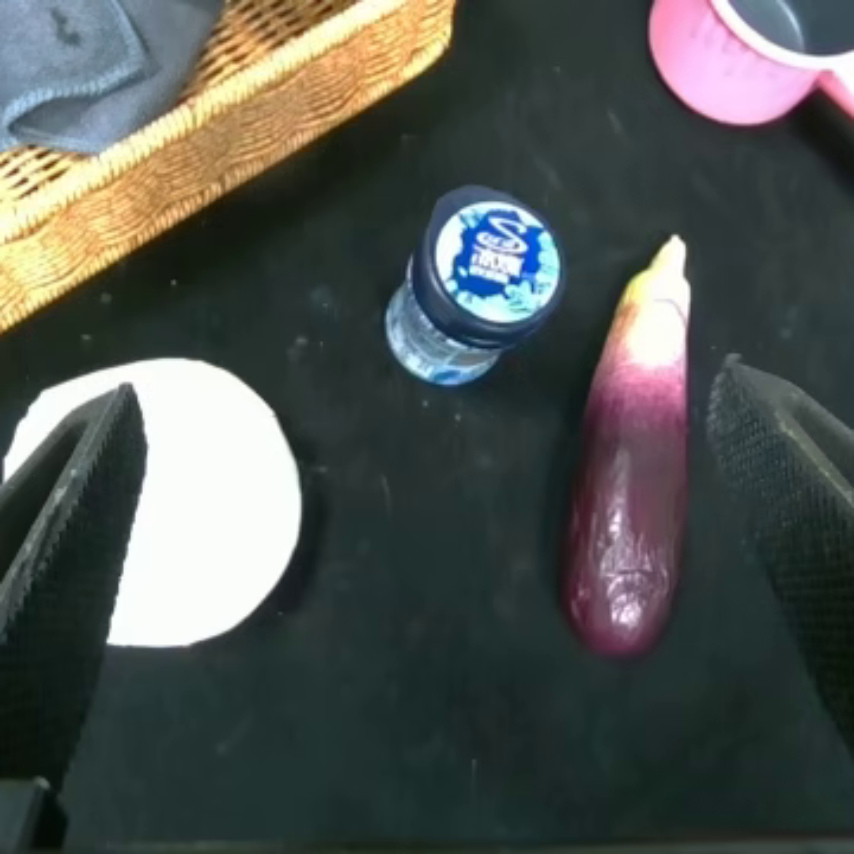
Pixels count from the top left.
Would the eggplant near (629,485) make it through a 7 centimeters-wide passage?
yes
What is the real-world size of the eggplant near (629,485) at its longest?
16.0 centimeters
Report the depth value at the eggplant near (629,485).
27.3 centimeters
